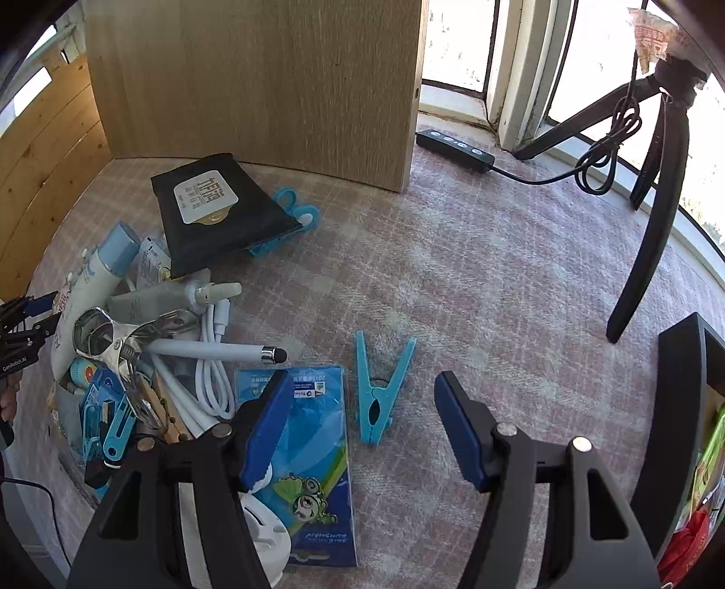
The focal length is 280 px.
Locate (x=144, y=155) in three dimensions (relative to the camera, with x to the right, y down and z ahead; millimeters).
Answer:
(-316, -212, 267)

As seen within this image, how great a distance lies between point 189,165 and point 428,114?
0.236 metres

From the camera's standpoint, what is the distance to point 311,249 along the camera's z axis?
0.563ft

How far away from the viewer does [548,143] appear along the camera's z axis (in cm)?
16.7

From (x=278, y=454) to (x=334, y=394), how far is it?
4.1 centimetres

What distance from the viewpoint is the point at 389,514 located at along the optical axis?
0.105 m

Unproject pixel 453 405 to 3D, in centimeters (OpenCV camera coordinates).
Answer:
(3.2, 3.7, 9.2)

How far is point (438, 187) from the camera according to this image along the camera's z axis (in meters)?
0.189

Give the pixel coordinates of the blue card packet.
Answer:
(313, 453)

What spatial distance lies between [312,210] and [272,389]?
0.115 metres

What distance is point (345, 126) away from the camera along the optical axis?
16.0 centimetres

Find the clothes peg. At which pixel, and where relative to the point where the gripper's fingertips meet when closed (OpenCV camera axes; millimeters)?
[380,389], offset (7, 3, -6)

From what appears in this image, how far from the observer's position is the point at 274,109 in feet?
0.543

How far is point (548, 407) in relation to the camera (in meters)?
0.120

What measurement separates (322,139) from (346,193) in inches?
1.78

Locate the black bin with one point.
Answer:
(680, 407)

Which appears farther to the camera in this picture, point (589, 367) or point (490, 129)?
point (490, 129)

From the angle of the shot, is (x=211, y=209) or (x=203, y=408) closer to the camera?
(x=203, y=408)

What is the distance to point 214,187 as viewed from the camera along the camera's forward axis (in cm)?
16.8

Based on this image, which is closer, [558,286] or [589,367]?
[589,367]
